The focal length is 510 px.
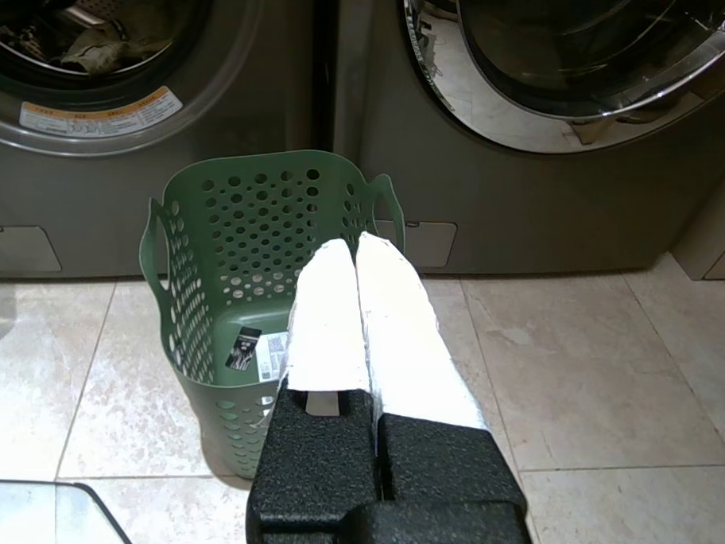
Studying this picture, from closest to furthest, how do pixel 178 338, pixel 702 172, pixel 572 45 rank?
pixel 178 338, pixel 572 45, pixel 702 172

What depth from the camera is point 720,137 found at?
2.778 feet

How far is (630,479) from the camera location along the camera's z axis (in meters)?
0.792

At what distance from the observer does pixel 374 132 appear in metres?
0.783

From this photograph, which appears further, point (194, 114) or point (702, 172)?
point (702, 172)

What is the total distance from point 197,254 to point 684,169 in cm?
79.9

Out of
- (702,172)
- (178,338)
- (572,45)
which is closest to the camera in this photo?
(178,338)

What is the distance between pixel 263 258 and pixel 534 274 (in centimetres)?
54.9

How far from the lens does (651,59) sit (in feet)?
2.415

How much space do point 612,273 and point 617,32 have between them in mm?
525

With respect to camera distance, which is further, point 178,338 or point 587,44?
point 587,44

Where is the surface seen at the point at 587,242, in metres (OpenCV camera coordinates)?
(0.410, -0.054, 0.992)

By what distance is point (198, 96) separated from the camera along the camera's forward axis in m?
0.709

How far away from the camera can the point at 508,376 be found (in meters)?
0.894

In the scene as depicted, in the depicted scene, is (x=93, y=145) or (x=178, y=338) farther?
(x=93, y=145)

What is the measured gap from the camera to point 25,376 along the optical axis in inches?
31.30

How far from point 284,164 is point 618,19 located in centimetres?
47.9

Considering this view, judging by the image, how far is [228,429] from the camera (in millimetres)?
552

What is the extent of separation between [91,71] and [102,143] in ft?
0.333

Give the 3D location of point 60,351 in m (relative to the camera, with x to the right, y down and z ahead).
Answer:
(-0.526, 0.139, 0.835)

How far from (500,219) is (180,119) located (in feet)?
1.832

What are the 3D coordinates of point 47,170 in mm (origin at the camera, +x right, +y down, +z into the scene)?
(-494, -159, 751)

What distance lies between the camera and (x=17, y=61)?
649 millimetres
